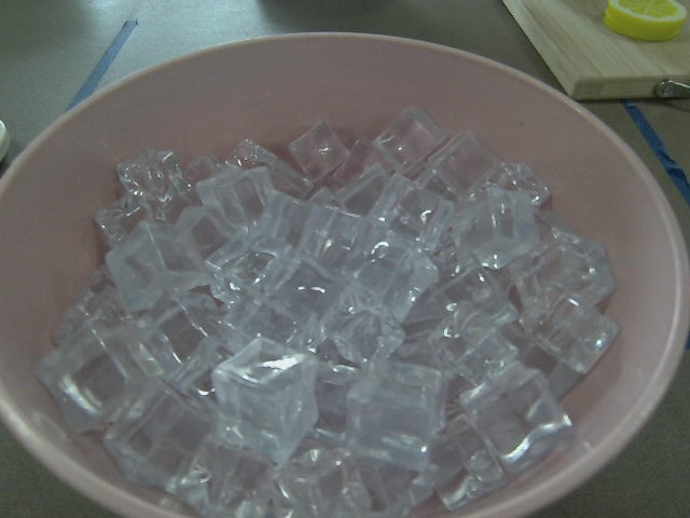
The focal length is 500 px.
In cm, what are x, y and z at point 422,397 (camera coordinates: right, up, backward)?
(2.2, -3.9, -14.3)

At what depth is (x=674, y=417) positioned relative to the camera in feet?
0.683

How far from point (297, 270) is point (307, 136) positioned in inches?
3.04

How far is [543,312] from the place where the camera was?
16.3cm

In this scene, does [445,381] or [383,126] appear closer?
[445,381]

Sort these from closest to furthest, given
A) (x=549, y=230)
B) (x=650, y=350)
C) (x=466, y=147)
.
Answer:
(x=650, y=350) < (x=549, y=230) < (x=466, y=147)

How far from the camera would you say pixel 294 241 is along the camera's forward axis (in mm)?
187

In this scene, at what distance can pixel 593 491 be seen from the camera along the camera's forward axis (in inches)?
7.39

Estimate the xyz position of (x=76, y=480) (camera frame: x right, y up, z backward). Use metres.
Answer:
(-0.051, -0.042, -0.095)

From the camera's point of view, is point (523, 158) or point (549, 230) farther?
point (523, 158)

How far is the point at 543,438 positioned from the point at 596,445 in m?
0.033

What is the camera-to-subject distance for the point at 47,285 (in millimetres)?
161

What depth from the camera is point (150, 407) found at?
137mm

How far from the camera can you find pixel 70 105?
35.5cm

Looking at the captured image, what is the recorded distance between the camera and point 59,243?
0.170 meters

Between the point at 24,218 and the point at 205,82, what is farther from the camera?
the point at 205,82

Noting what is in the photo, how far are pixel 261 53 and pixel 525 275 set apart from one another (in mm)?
147

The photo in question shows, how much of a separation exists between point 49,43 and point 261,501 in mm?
438

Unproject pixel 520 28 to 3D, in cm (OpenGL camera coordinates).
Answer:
(15.5, 20.7, -44.5)

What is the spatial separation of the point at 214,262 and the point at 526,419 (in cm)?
11.5

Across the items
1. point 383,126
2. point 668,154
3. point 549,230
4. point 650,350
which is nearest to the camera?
point 650,350

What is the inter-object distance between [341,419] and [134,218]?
10.7cm

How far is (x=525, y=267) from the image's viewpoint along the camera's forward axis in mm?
177
